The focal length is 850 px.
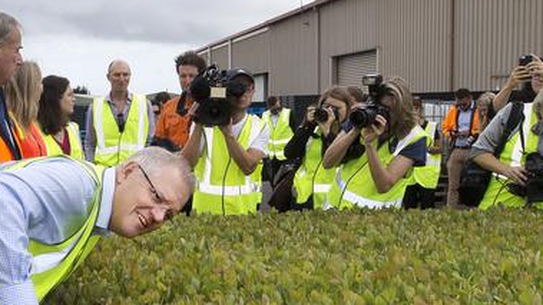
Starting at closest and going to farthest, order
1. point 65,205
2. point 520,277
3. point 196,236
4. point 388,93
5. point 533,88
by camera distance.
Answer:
point 65,205
point 520,277
point 196,236
point 388,93
point 533,88

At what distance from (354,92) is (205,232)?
81.4 inches

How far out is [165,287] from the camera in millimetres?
3100

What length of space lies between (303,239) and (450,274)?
1149 mm

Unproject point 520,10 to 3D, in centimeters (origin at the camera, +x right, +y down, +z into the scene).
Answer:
(483, -274, 1659)

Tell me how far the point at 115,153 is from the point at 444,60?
13.6 metres

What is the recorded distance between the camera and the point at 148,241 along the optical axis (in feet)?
13.8

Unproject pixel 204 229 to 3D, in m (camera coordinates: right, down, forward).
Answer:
(-0.37, 0.42, 4.61)

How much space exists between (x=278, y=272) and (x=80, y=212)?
37.2 inches

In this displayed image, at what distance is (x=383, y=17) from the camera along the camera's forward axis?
76.2 ft

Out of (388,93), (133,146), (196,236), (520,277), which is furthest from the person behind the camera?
(133,146)

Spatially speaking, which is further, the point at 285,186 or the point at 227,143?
the point at 285,186

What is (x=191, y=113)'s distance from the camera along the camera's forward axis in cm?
548

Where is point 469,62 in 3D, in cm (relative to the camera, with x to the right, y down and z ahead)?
(434, -198, 1879)

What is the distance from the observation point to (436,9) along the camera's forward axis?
20159 mm

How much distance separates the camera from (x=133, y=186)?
8.41 feet

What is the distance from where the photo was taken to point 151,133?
751 cm

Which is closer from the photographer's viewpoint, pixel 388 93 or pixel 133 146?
pixel 388 93

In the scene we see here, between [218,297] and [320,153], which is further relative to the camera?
[320,153]

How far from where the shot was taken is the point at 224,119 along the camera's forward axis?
215 inches

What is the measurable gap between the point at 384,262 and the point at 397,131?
2124mm

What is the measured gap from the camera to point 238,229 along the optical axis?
15.0 ft

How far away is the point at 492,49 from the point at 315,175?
1247 centimetres
